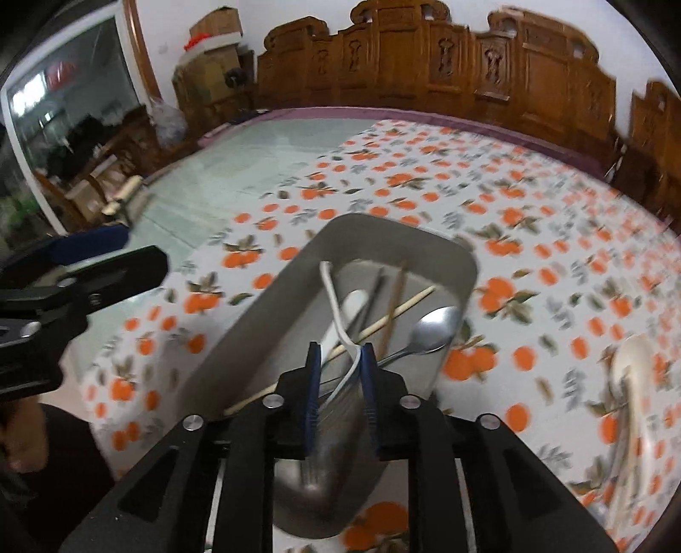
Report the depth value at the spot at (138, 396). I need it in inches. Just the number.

7.2

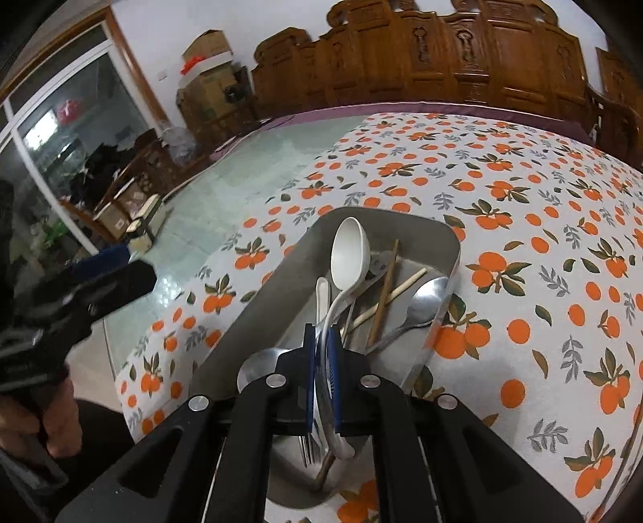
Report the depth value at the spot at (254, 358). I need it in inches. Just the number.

6.7

